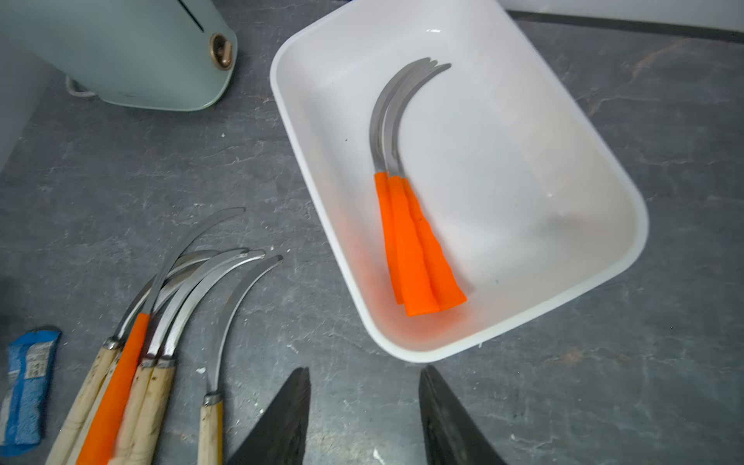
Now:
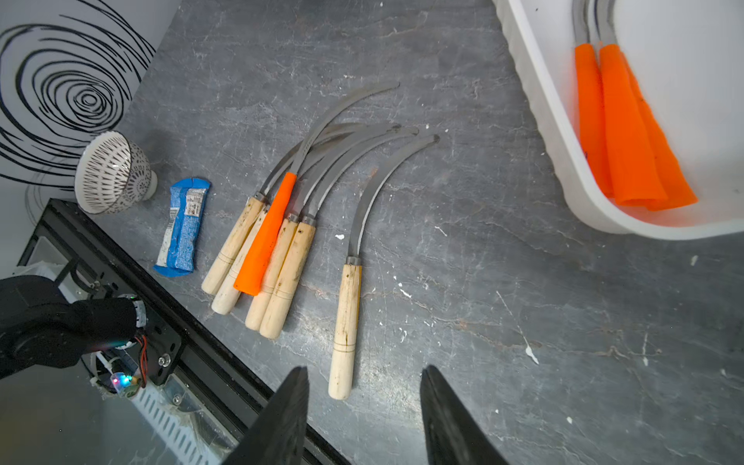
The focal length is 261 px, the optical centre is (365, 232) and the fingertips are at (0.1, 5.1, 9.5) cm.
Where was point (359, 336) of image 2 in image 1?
out of view
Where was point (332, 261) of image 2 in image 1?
[195, 399]
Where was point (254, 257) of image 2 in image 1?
[103, 420]
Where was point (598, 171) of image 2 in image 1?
[396, 286]
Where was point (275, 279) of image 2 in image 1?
[129, 439]
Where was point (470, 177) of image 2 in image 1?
[312, 292]
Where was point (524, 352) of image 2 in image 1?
[373, 455]
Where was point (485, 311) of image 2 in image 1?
[337, 422]
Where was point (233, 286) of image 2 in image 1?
[77, 462]
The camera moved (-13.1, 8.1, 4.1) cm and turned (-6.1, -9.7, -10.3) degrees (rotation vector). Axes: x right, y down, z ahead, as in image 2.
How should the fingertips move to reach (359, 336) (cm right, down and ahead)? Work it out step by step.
Same point in image 1: out of view, so can't triangulate
Depth ≈ 29.0 cm
Right of the camera ≈ -0.7 cm
Down from the camera ≈ 10.8 cm
Offset = (right, down, depth) - fingertips = (-0.7, 10.8, 29.0) - (0.1, 5.1, 9.5) = (-0.8, 5.7, 19.5) cm
Would the fingertips close on that exact spot? no
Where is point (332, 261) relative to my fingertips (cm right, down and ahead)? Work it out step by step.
Same point in image 1: (195, 399)
Lens distortion: small
Corrected for the turn = (195, 399) rotated by (6.1, 9.7, 10.3) degrees = (238, 325)
Disparity in x = 238 - 332 = -94 px
Pixels from centre = 238 - 365 = -127 px
Depth = (focal length * move right - pixels from centre * move ahead) / disparity = (261 * (-13.1) - (-127) * 4.1) / (-94) = (-3419.1 - (-520.7)) / (-94) = -2898.4 / (-94) = 30.8 cm
Right of the camera ≈ -3.9 cm
Down from the camera ≈ 3.2 cm
Offset = (right, down, depth) - fingertips = (-3.9, 3.2, 30.8) - (0.1, 5.1, 9.5) = (-4.0, -1.9, 21.3) cm
Would the fingertips close on that exact spot? no
